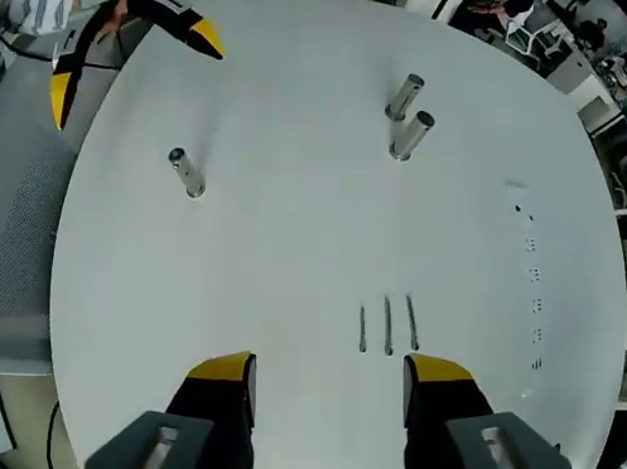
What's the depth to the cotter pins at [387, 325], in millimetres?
approx. 227 mm
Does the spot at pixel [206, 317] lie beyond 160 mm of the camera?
yes
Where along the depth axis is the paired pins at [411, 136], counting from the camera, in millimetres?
approx. 241 mm
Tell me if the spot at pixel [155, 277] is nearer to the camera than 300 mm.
yes
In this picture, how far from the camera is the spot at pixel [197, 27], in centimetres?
approx. 17.5 cm
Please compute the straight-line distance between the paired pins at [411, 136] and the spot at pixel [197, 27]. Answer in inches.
approx. 9.3 in
